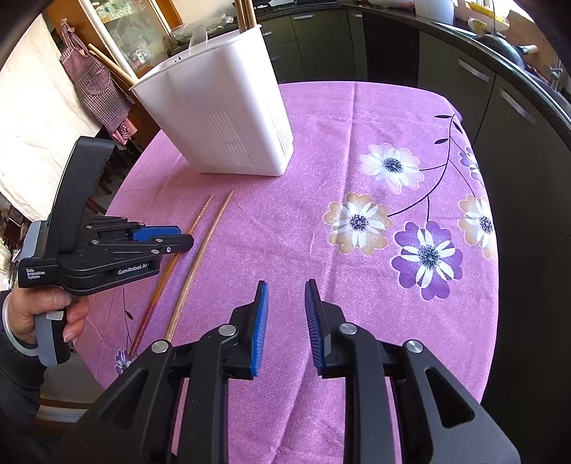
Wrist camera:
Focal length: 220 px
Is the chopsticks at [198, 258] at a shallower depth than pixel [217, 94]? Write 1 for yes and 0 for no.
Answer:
0
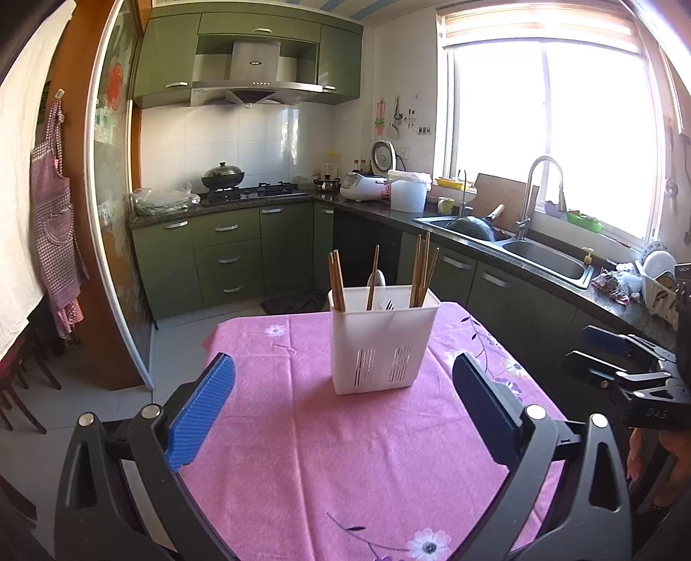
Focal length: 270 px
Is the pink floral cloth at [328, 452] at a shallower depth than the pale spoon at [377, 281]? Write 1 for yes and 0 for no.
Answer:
1
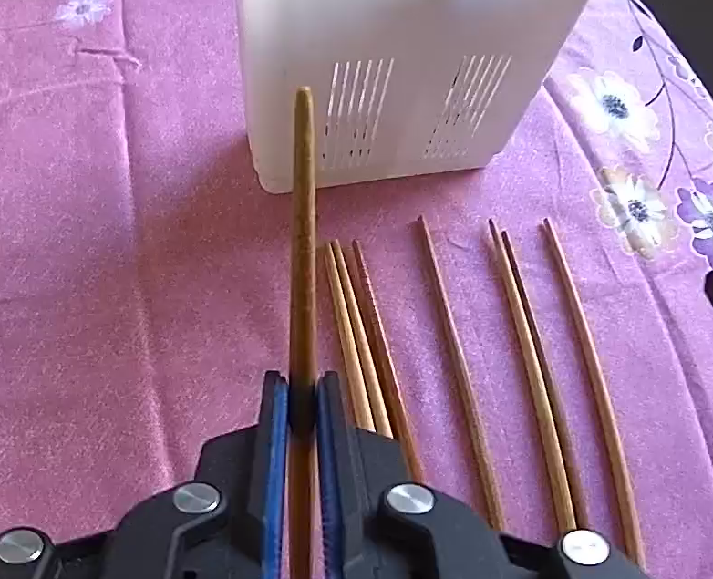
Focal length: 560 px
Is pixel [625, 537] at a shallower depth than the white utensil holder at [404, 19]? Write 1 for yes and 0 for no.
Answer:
0
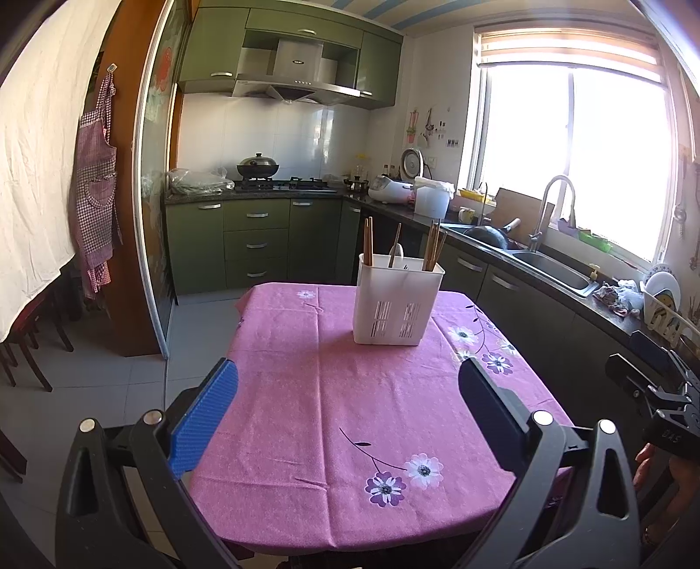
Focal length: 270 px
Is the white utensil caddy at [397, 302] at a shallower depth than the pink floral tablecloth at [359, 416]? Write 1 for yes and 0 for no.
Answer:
0
